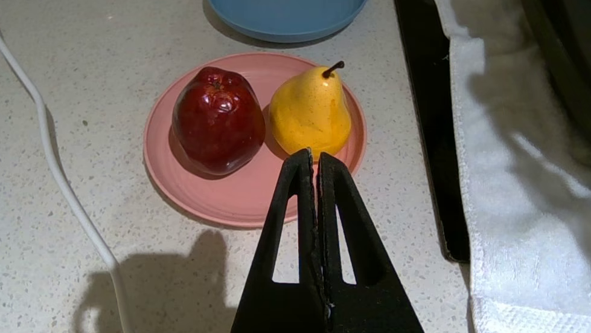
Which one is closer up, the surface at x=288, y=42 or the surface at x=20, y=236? The surface at x=20, y=236.
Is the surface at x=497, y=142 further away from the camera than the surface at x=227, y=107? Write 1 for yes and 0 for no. 1
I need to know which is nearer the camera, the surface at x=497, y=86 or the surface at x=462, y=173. The surface at x=462, y=173.
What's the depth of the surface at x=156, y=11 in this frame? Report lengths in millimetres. 437mm.
